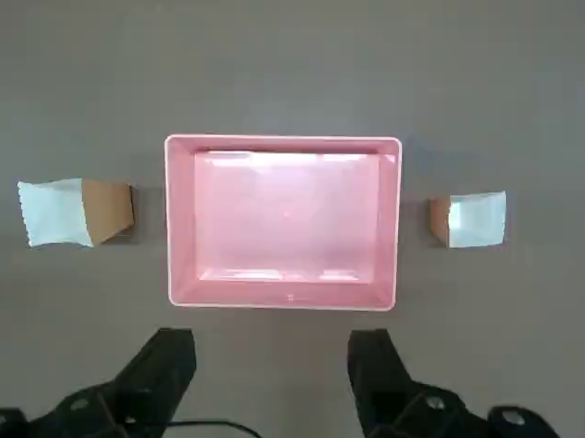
<question>Point (87, 18): more than 40 cm from the lens or not?
A) Yes B) No</question>
<answer>A) Yes</answer>
<question>Estimate the distance between the camera and point (245, 301).
A) 28.8 cm B) 52.3 cm C) 95.0 cm D) 15.9 cm</question>
<answer>B) 52.3 cm</answer>
<question>From where this photo was taken, how far away is point (246, 342)?
A) 61.7 cm B) 15.4 cm C) 123.3 cm D) 30.8 cm</question>
<answer>A) 61.7 cm</answer>
<question>What depth does the camera see point (516, 314) at?
A) 27.4 cm B) 59.6 cm</question>
<answer>B) 59.6 cm</answer>
<question>What's the distance to point (422, 18) from the camera position?
A) 55.6 cm B) 85.6 cm</question>
<answer>A) 55.6 cm</answer>
<question>how far apart point (87, 18) and point (422, 18)
A) 52.7 cm B) 31.4 cm C) 88.4 cm D) 148.3 cm</question>
<answer>A) 52.7 cm</answer>
